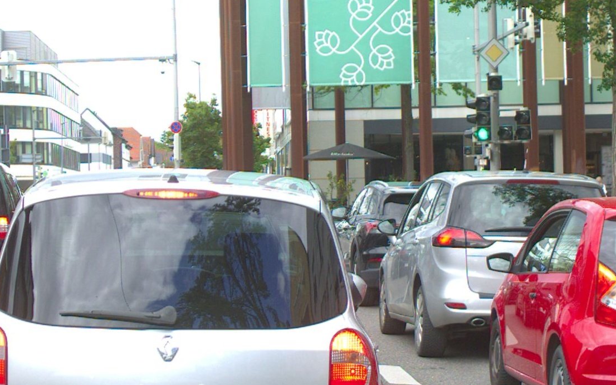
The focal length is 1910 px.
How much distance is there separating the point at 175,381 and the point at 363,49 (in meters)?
58.5

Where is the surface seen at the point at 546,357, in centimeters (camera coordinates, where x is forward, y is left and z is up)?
(1242, -154, -106)

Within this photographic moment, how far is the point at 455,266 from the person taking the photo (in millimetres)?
16381

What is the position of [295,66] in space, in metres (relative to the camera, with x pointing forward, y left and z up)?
(64.89, 0.43, 4.25)

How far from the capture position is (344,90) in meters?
71.9

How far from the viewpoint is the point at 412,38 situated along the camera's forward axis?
214 ft

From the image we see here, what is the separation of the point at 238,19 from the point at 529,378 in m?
66.1

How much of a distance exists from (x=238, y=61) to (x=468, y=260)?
62.7 m

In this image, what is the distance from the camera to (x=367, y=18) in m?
65.0

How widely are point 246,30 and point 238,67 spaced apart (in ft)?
46.0

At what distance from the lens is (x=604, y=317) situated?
11214 mm

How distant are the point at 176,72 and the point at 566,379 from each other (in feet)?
177

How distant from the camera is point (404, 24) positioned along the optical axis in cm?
6510

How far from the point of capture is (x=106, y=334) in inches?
264

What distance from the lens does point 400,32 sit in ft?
214

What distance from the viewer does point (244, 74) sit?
7056 cm

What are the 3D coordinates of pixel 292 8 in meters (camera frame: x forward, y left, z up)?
(64.91, 0.52, 6.20)
